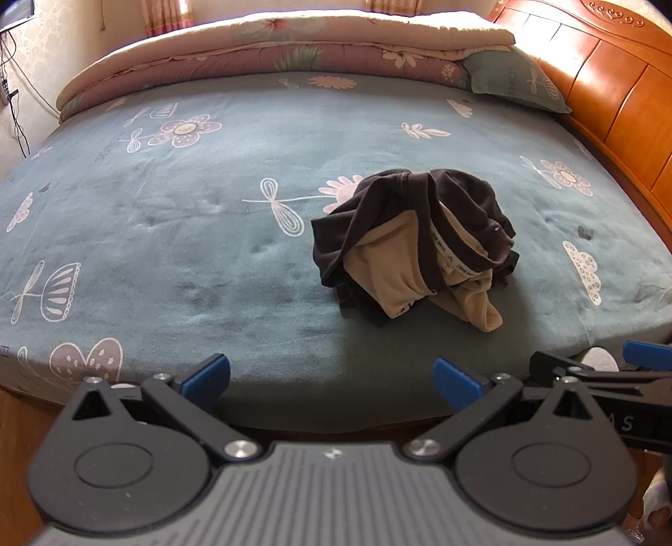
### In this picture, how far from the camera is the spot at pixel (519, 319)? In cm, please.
Roughly 35.2 centimeters from the viewpoint.

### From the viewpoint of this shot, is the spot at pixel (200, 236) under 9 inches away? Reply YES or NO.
NO

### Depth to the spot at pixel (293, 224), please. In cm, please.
I'd say 42.6 centimeters.

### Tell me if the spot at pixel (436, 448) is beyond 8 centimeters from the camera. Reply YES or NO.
NO

